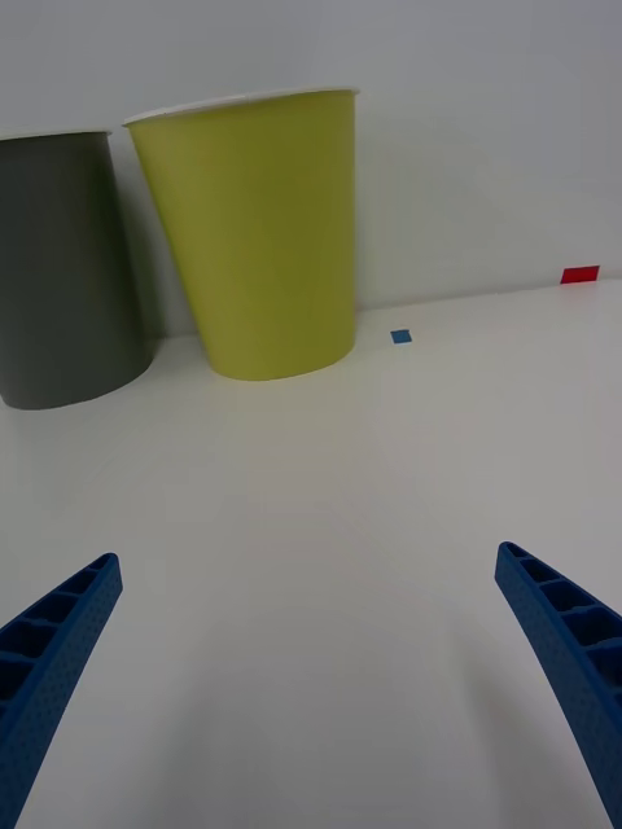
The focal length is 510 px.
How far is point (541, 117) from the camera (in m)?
0.537
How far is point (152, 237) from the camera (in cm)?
58.5
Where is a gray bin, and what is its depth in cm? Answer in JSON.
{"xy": [68, 294], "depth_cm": 45.5}
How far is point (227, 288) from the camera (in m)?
0.445
